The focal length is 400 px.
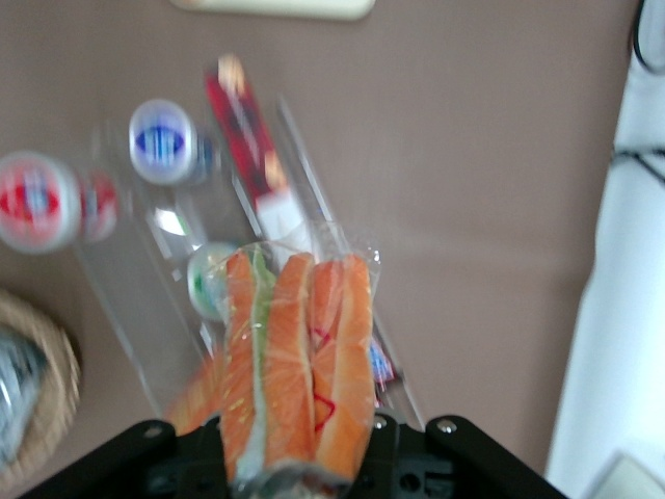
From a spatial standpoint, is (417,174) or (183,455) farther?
(417,174)

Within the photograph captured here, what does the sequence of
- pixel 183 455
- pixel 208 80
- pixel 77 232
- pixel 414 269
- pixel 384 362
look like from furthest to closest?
pixel 414 269 > pixel 384 362 > pixel 208 80 > pixel 77 232 > pixel 183 455

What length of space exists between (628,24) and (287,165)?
0.499 m

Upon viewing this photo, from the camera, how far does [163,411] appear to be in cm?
53.8

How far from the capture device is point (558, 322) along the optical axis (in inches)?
22.45

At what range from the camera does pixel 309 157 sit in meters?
0.522

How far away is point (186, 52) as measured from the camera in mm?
499

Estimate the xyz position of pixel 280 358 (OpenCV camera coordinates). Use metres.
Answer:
(-0.015, 0.028, 0.105)

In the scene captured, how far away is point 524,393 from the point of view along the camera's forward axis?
576mm

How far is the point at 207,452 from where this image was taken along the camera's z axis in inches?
3.72

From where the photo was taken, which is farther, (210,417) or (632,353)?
(632,353)

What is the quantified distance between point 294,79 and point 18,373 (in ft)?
1.557

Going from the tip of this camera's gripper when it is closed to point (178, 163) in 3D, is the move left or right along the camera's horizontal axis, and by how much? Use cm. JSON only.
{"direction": "left", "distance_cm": 13.0}

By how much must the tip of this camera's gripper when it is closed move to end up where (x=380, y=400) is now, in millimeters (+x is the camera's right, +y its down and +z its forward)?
(71, 157, 402)

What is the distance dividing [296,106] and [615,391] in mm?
614

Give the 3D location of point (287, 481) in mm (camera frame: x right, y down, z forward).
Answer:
(-11, 49, 85)

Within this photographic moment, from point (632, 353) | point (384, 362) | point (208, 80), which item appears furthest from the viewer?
point (632, 353)

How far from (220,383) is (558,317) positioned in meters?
0.473

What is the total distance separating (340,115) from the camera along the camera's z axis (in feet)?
1.708

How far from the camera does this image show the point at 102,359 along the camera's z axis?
527 mm

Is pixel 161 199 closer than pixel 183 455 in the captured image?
No

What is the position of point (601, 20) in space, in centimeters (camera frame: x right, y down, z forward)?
(35.6, -31.0, 53.5)

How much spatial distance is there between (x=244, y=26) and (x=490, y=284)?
1.545 ft

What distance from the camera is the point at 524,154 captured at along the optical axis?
54.4cm

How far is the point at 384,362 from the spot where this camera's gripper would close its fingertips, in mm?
367

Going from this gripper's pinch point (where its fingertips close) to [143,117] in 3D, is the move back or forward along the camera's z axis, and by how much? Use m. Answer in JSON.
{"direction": "forward", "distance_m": 0.187}

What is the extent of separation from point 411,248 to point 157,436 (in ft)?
1.535
